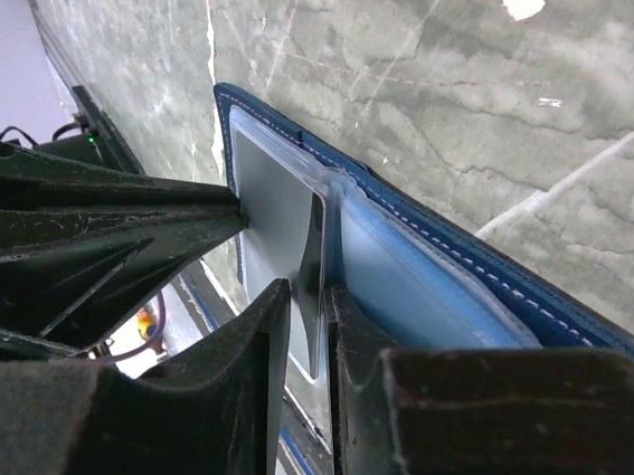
- From the viewpoint of this shot, is the spot at pixel (201,260) under 14 cm away? Reply YES or NO.
- NO
- Is the spot at pixel (418,267) at less than 20 cm from the camera? Reply YES or NO.
- YES
- distance camera the spot at pixel (209,256)
- 29.4 cm
- What depth does the camera see the spot at pixel (393,32) at?
- 9.2 cm
- Less than 20 cm between the lens and the spot at pixel (195,208)? Reply YES or NO.
- YES
- nearer the camera? the spot at pixel (67,106) or the spot at pixel (393,16)
- the spot at pixel (393,16)
- Say how far the spot at pixel (209,256) is from the spot at pixel (195,208).
- 13.6 cm
